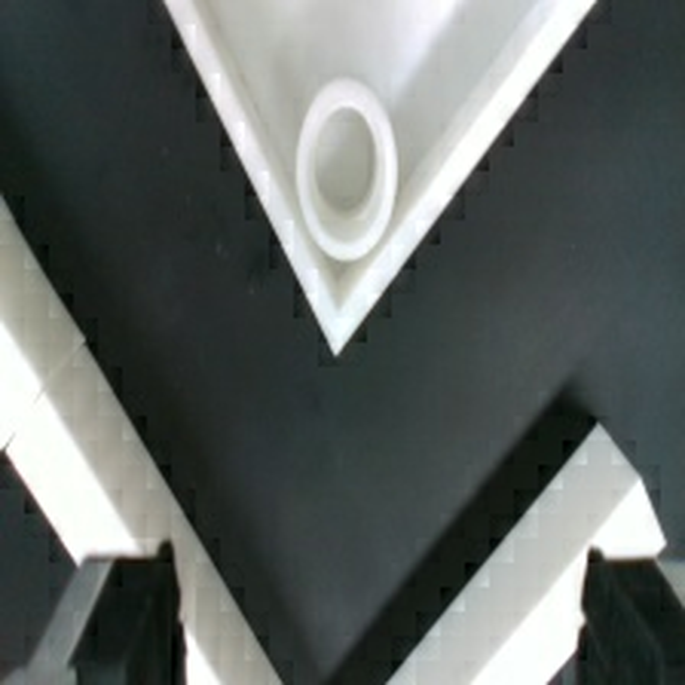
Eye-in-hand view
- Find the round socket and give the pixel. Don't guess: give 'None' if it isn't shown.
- (344, 160)
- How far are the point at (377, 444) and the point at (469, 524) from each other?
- approx 0.046 metres
